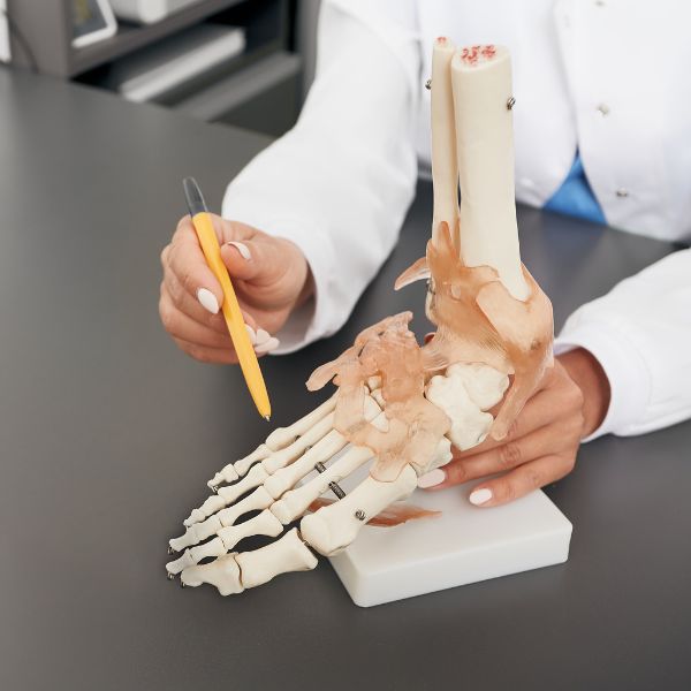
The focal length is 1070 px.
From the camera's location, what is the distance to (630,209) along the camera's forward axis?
116cm

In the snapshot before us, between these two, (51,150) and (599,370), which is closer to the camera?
(599,370)

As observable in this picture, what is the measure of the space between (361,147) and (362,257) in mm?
148

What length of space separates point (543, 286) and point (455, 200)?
42 cm

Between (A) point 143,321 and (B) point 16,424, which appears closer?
(B) point 16,424

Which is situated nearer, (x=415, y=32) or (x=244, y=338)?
(x=244, y=338)

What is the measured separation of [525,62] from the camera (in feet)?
3.80

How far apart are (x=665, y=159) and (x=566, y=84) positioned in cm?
13

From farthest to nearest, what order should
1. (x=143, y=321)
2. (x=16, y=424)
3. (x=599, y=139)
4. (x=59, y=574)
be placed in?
(x=599, y=139) > (x=143, y=321) > (x=16, y=424) > (x=59, y=574)

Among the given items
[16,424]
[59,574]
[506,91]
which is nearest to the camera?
[506,91]

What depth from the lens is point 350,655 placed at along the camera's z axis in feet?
2.11

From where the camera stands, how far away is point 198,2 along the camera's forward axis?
1.94 metres

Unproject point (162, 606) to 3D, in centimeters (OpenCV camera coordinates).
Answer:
(-11, 16, 67)

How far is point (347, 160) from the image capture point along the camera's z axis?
1.08 meters

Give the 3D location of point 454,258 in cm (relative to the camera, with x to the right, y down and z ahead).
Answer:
(7, -5, 66)

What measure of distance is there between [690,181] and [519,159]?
0.18 m

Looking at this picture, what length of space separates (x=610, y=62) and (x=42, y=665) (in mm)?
807

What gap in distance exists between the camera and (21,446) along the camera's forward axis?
0.79m

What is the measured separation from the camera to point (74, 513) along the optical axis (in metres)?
0.73

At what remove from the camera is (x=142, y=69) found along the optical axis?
189 cm

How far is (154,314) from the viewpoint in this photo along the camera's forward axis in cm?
97

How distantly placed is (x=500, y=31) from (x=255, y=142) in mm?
332

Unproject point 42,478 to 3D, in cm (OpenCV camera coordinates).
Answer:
(-21, 9, 76)
